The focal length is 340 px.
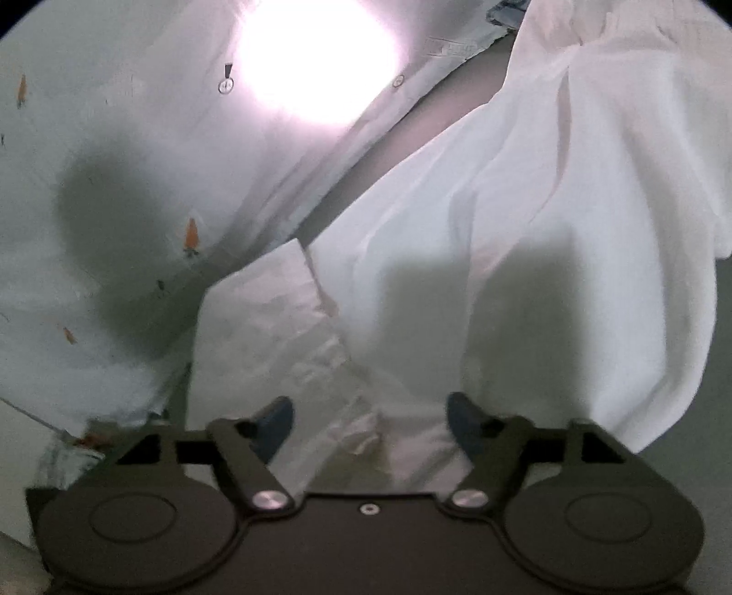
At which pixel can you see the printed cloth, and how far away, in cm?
(115, 183), 41.9 cm

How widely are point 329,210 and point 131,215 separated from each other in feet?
1.16

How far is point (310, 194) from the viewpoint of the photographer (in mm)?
533

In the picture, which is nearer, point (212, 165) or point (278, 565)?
point (278, 565)

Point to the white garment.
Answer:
(503, 220)

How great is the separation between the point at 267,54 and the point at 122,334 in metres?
0.60

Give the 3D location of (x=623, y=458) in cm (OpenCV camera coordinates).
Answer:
(6.1, 3.4, 6.0)

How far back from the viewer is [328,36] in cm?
37.0

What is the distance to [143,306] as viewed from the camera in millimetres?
557

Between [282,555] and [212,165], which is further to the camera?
[212,165]

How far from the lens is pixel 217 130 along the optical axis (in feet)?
1.39

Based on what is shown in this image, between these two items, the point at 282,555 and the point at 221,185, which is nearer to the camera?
the point at 282,555

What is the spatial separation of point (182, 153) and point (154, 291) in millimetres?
264

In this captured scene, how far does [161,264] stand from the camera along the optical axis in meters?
0.52

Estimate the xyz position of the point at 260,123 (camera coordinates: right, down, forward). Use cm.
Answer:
(-17.0, -29.2, 43.4)

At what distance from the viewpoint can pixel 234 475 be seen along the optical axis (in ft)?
0.21

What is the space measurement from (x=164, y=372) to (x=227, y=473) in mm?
753

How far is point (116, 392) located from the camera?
658 mm

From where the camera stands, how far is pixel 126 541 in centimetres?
3.5
